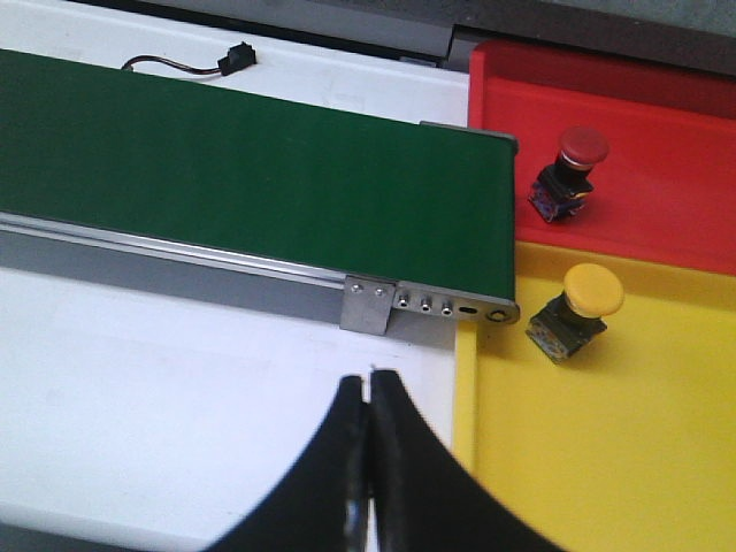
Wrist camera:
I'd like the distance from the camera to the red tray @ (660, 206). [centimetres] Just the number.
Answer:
51.1
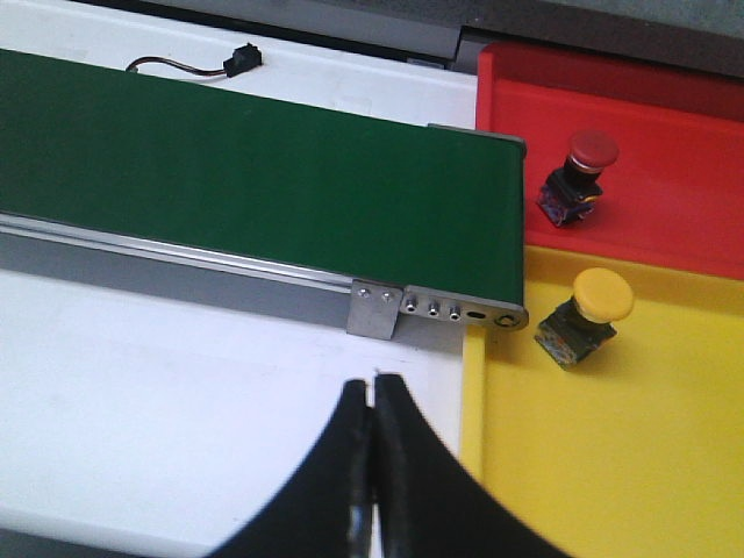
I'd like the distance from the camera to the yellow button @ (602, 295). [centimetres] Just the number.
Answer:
35.9
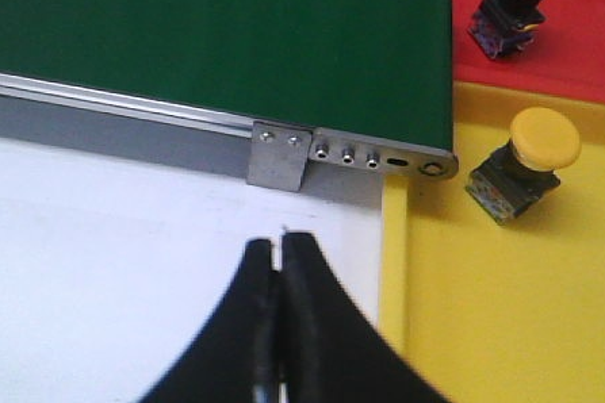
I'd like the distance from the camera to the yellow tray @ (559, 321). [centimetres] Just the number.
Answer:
38.1
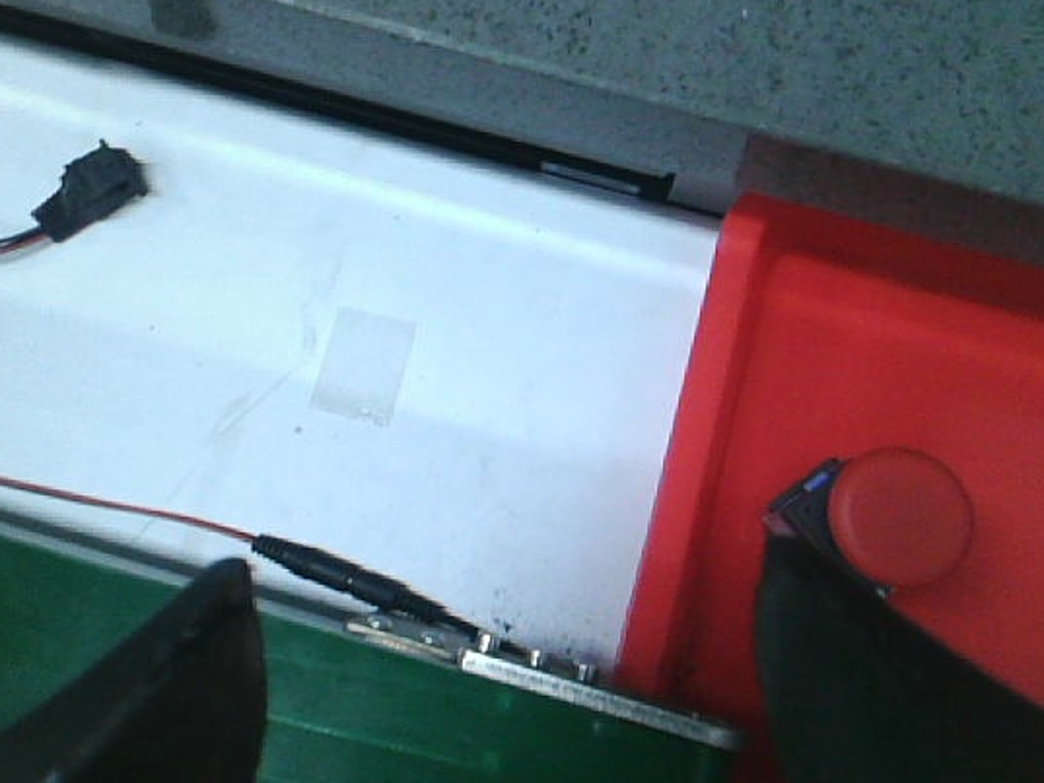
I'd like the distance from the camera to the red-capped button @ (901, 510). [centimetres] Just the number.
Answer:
26.0
